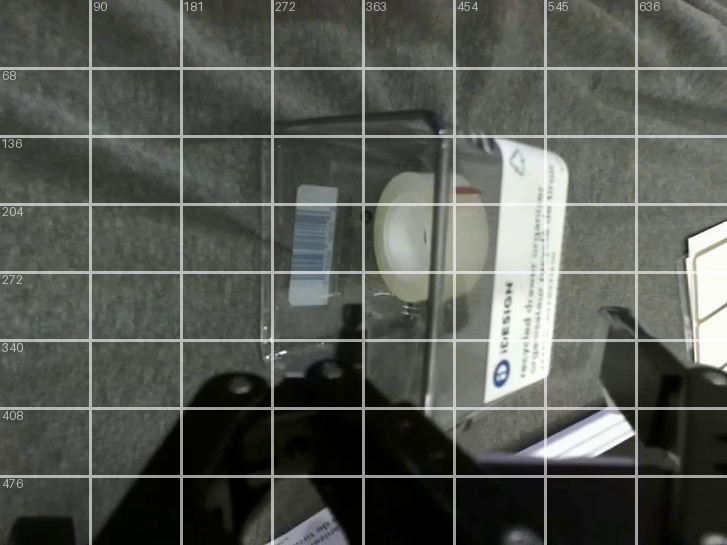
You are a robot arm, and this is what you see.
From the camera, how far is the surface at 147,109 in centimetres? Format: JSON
{"answer_cm": 21}
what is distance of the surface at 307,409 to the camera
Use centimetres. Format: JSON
{"answer_cm": 12}
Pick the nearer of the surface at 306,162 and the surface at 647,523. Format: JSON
{"answer": "surface at 647,523"}
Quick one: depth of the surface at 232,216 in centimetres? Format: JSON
{"answer_cm": 23}
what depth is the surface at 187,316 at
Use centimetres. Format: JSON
{"answer_cm": 23}
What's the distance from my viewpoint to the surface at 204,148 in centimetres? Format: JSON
{"answer_cm": 22}
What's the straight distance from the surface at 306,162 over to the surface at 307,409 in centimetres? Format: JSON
{"answer_cm": 15}
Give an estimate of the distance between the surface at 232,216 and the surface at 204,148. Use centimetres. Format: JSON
{"answer_cm": 3}
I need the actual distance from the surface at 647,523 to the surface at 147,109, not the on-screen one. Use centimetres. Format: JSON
{"answer_cm": 20}
